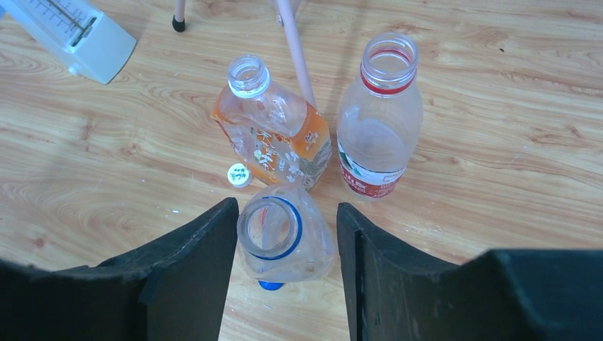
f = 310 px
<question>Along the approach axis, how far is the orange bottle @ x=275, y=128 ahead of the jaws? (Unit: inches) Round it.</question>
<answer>4 in along the approach axis.</answer>
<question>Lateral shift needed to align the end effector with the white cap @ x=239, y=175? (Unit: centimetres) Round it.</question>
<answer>7 cm left or so.</answer>
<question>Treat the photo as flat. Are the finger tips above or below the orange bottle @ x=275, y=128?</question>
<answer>The finger tips appear below the orange bottle @ x=275, y=128 in the photo.</answer>
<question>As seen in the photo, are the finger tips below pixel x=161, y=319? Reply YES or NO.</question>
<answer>NO.</answer>
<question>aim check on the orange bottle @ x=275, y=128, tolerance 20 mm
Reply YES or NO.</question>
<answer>NO.</answer>
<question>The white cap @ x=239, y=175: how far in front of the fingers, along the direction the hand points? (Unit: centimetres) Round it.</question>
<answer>16 cm along the approach axis.</answer>
